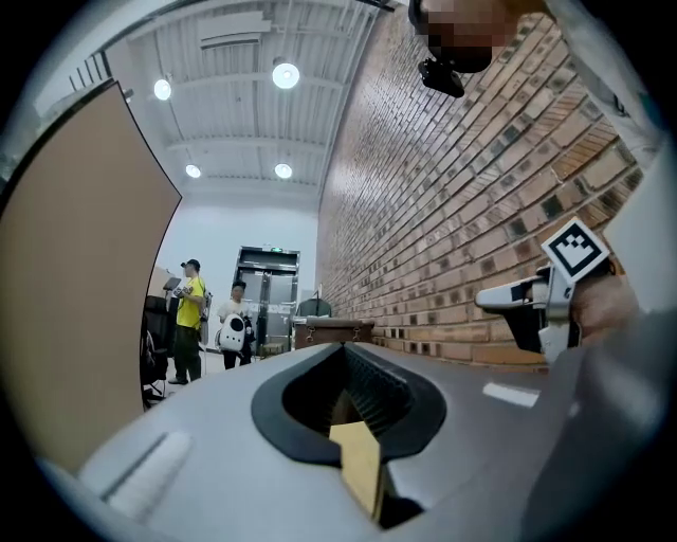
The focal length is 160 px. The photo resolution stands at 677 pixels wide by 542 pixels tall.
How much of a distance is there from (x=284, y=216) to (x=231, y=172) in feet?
7.985

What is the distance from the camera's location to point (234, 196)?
4385mm

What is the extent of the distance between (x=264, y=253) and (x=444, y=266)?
15.014ft

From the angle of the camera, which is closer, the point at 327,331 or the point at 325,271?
the point at 327,331

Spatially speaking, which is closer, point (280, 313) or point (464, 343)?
point (464, 343)

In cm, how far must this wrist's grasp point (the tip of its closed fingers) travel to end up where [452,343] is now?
52.5

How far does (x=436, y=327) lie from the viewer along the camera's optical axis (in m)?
0.514

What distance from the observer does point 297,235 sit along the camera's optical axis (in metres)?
4.672

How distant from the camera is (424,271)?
1.991 ft

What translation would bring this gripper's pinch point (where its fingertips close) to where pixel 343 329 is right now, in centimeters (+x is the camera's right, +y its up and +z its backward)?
(0.9, -24.0, -62.2)

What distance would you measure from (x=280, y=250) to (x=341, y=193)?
2845 mm

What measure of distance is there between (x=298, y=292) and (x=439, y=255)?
13.220 ft

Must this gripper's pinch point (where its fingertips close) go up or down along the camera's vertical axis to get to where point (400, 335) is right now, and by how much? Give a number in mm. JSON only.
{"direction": "down", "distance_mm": 269}

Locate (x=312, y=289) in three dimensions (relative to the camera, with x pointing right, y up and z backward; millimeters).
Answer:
(-748, -583, -4323)

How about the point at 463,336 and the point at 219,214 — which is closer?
the point at 463,336

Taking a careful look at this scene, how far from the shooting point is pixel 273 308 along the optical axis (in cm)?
398.4

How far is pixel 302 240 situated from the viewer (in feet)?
15.308

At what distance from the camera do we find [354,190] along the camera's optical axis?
158.2 centimetres

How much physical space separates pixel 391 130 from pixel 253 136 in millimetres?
4448

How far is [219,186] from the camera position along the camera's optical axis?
4.292 metres

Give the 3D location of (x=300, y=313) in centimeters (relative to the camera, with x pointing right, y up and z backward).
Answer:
(-53.0, -62.2, -209.8)

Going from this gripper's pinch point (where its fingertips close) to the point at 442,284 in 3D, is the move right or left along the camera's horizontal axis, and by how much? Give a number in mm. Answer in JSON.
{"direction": "right", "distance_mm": 360}

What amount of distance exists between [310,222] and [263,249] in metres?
1.655

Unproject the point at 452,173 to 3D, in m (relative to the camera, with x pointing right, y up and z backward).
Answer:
(0.413, 0.351, -0.464)

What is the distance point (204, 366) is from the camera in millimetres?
2058

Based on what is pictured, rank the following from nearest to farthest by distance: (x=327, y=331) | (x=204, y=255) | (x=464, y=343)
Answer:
(x=464, y=343), (x=327, y=331), (x=204, y=255)

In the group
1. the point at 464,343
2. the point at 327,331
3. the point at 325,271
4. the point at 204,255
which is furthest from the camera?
the point at 204,255
